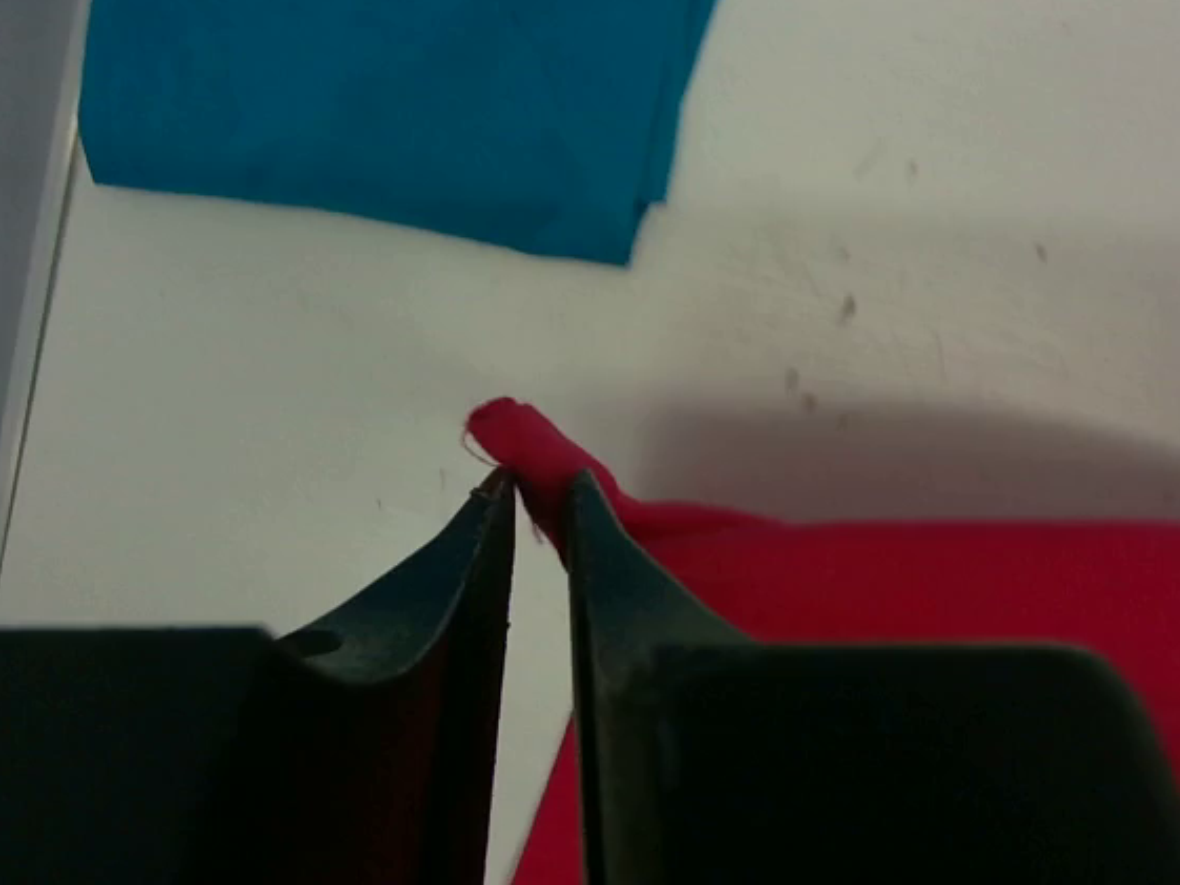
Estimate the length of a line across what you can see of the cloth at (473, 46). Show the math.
Real span: about 22.0 cm
Edges: (93, 4), (691, 70)
Span in the image = sqrt((691 - 93)^2 + (70 - 4)^2) = 602 px
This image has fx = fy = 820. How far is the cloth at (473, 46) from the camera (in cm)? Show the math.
Depth = focal length * real span / span in the image = 820 * 22.0 / 602 = 30.0 cm
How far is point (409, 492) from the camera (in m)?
0.329
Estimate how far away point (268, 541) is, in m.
0.337
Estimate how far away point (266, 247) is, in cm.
32.6
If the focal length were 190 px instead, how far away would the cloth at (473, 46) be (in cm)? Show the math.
Depth = focal length * real span / span in the image = 190 * 22.0 / 602 = 6.9 cm
